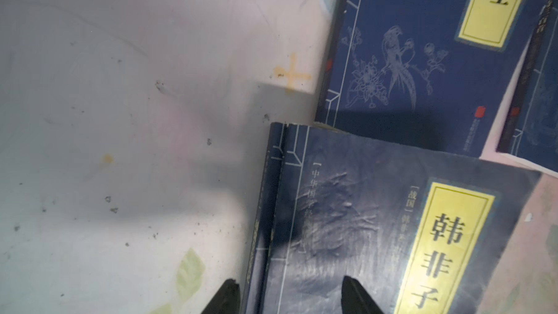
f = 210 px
[INFO] the book at <433, 30> offset from gripper (L/R): Right by 0.10m.
[INFO] the cover at <272, 166> distance from fingertips: 0.05m.
[INFO] approach-axis distance from the jaw tips to the book at <433, 30>: 0.10m.
